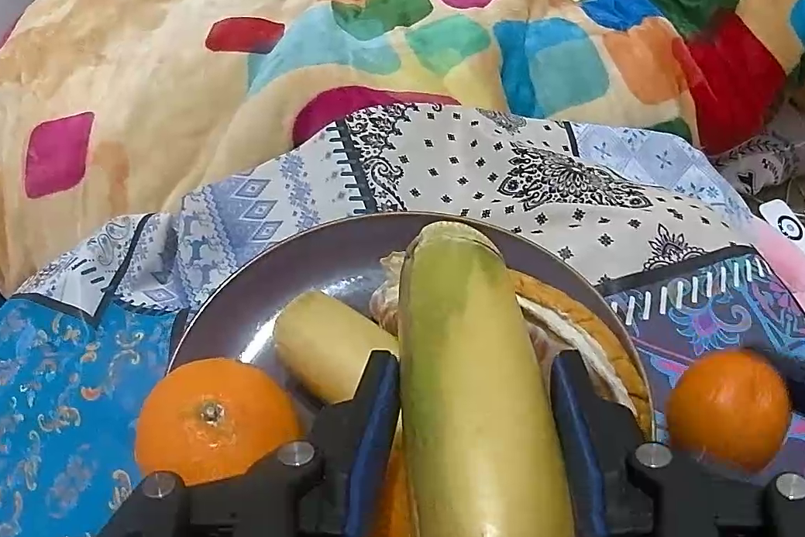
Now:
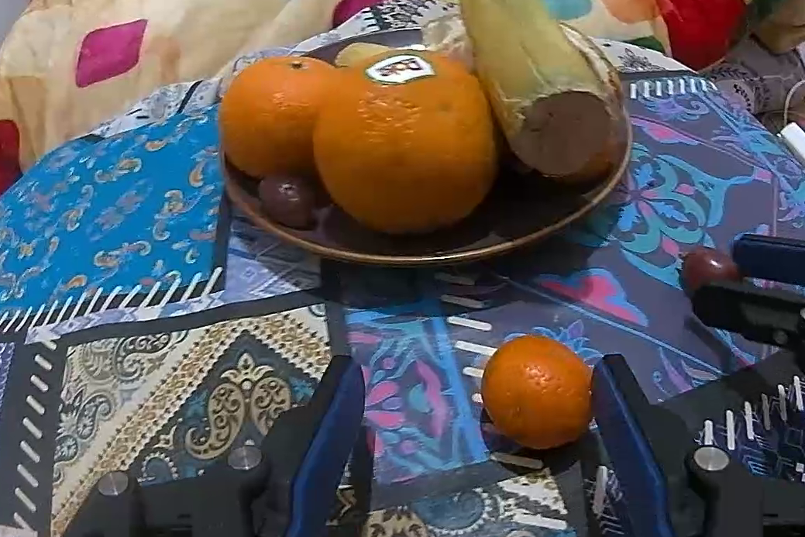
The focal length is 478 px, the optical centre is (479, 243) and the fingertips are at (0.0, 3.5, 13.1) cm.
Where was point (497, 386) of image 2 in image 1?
out of view
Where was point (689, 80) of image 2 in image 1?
[733, 265]
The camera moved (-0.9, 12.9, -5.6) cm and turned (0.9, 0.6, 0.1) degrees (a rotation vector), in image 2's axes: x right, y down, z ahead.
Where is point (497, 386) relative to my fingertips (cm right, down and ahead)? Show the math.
Same point in image 1: out of view, so can't triangulate
Depth: about 12.2 cm
Right of the camera: about 0.5 cm
Down from the camera: about 3.8 cm
From the fingertips = (right, down, depth) - fingertips = (0.5, 3.8, 12.2) - (0.0, 3.5, 13.1) = (0.5, 0.3, -0.9) cm
Would closing now pinch that exact spot? yes
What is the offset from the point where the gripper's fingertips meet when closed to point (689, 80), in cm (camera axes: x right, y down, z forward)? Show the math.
Same point in image 1: (733, 265)
Lens distortion: too large to triangulate
Depth: about 29.4 cm
Right of the camera: about 14.6 cm
Down from the camera: about -11.3 cm
From the fingertips = (right, down, depth) - fingertips = (14.6, -11.3, 29.4) - (0.0, 3.5, 13.1) = (14.6, -14.8, 16.3) cm
Would closing now pinch that exact spot? no
